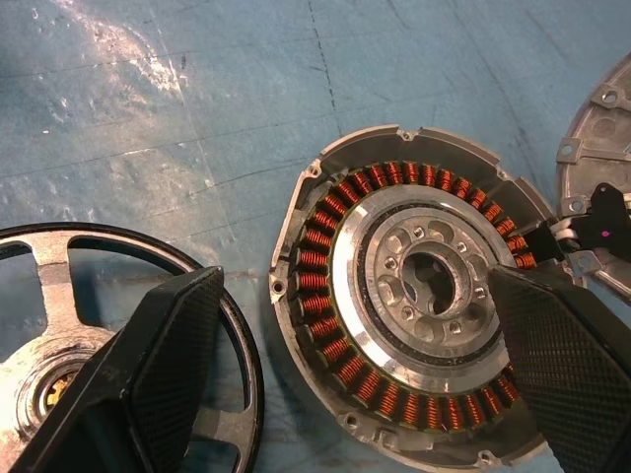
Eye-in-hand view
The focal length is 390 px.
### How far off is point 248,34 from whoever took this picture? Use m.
~0.168 meters

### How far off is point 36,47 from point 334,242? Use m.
~0.130 meters

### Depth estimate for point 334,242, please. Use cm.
~12.0 centimeters

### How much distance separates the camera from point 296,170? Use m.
~0.152 meters

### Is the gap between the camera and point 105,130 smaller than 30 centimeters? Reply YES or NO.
YES

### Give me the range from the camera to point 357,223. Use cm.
~12.3 centimeters

